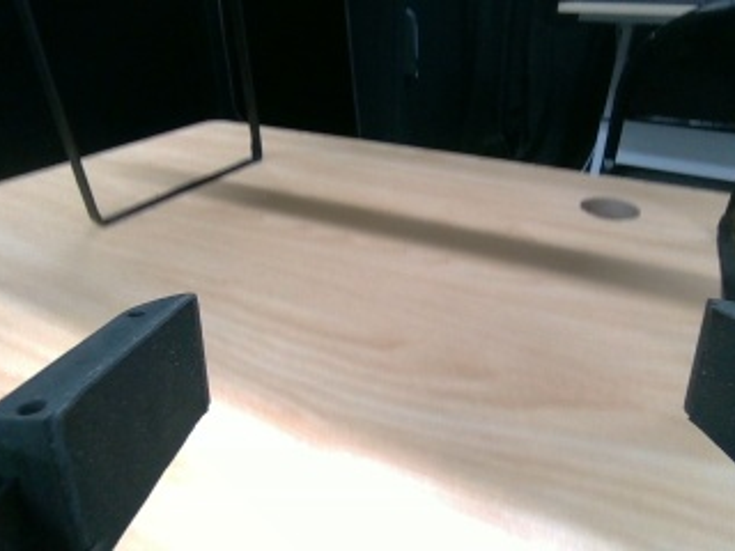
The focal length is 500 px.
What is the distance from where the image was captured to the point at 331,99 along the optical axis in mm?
1465

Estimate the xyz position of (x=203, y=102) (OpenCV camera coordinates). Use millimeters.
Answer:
(-507, -540, 1584)

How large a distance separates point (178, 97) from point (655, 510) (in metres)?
1.591

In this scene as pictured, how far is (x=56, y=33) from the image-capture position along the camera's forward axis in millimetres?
1193

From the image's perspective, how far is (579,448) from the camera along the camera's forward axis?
240 mm

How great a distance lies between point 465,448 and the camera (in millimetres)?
244

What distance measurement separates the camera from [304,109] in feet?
4.977

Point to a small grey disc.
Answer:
[609, 207]

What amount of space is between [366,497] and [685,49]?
2.465 ft

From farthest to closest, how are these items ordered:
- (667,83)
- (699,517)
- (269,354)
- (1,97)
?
1. (1,97)
2. (667,83)
3. (269,354)
4. (699,517)

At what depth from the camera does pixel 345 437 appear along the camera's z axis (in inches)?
10.07

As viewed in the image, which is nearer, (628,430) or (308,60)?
(628,430)

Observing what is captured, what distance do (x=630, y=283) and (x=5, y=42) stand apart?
133.1cm

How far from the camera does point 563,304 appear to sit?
13.66 inches

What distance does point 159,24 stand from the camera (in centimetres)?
139.6

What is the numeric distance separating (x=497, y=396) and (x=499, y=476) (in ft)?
0.172

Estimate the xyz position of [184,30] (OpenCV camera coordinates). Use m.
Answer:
(-0.523, -0.705, 1.467)

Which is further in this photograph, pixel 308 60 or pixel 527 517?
pixel 308 60
